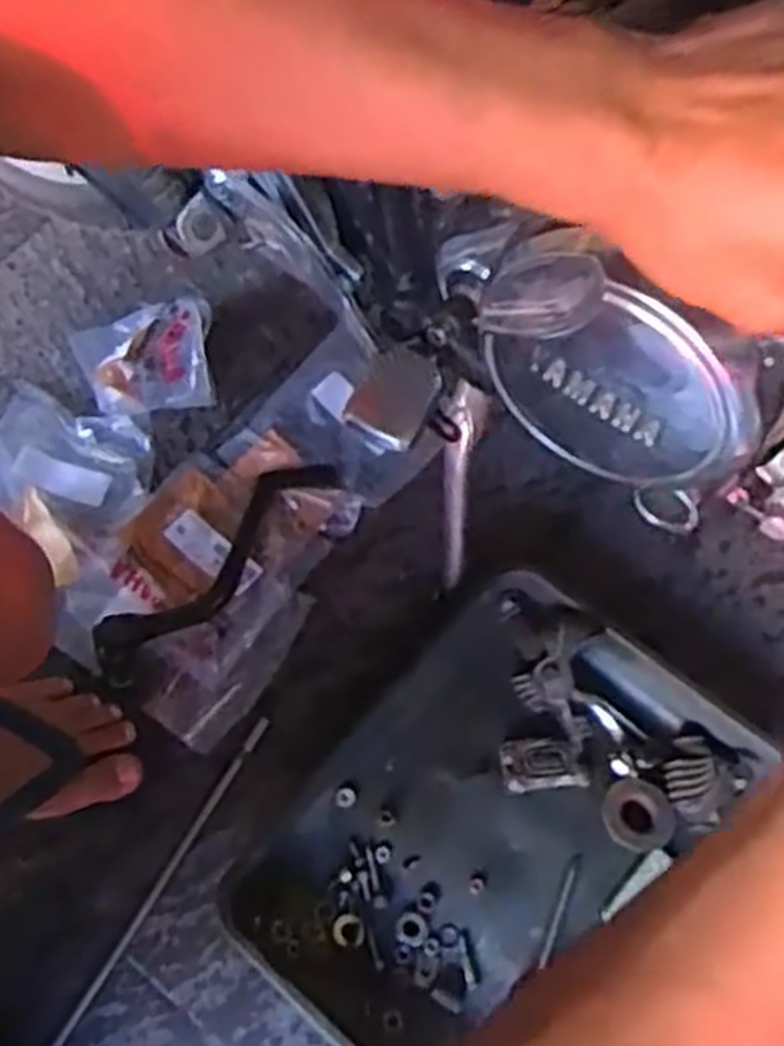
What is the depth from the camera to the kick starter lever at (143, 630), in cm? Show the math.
Edge pixels: (100, 673), (329, 465)
True size across the view ~ 25.1 cm
Size in pixels = sqrt((329 - 100)**2 + (673 - 465)**2) = 309 px
Focal length ~ 990 px
Depth = focal length * true size / size in pixels = 990 * 25.1 / 309 = 80.4 cm
